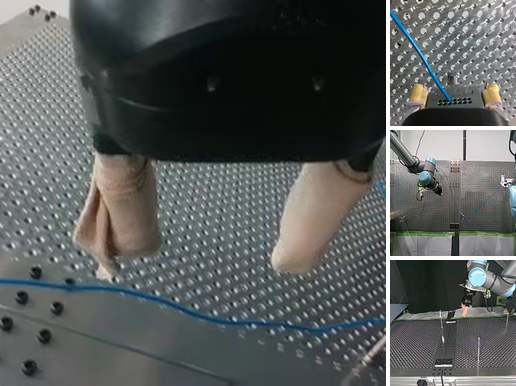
Q: Which is at a greater distance from the camera, pixel [344, 357] or pixel [383, 164]?
A: Pixel [383, 164].
Q: From the camera's point of view, which is nearer: pixel [143, 322] or pixel [255, 285]?
A: Pixel [143, 322].
Q: What's the camera's distance to pixel [7, 61]?
A: 73.5 centimetres.
Q: At what distance from the camera does pixel [250, 245] appear?
A: 57.8 centimetres.
Q: Tell me how far it is between pixel [383, 164] and pixel [344, 357].
A: 55.9 centimetres.
Q: Could you work out the distance between pixel [7, 61] and pixel [250, 245]?
A: 45.6 centimetres.
Q: Depth reading at pixel [169, 330]?
A: 43.1 centimetres.
